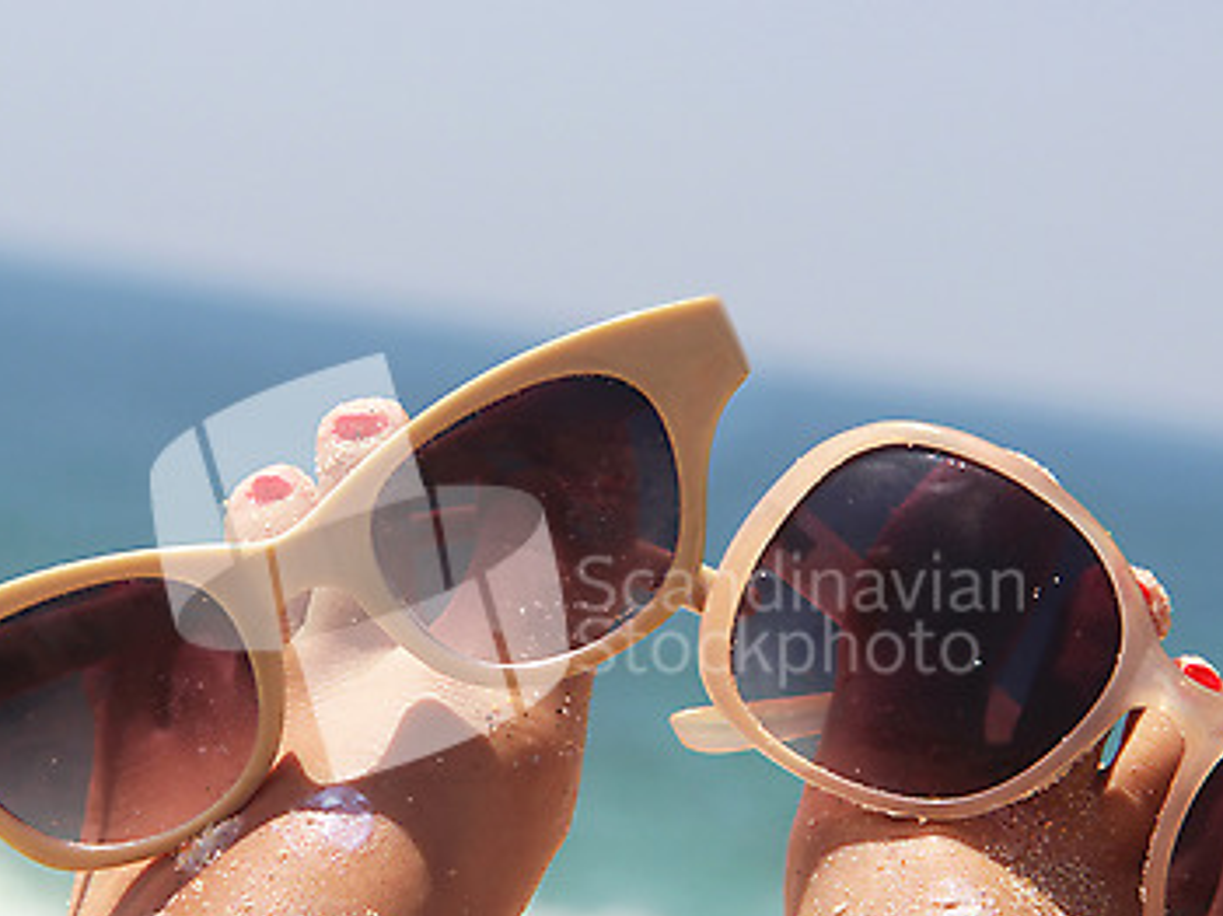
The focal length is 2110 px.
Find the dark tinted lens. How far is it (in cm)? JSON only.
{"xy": [924, 627], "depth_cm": 31.1}
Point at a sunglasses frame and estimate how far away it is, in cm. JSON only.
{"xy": [316, 557], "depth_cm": 30.7}
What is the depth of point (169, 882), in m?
0.314
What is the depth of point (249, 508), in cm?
36.4
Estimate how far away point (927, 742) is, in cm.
31.2
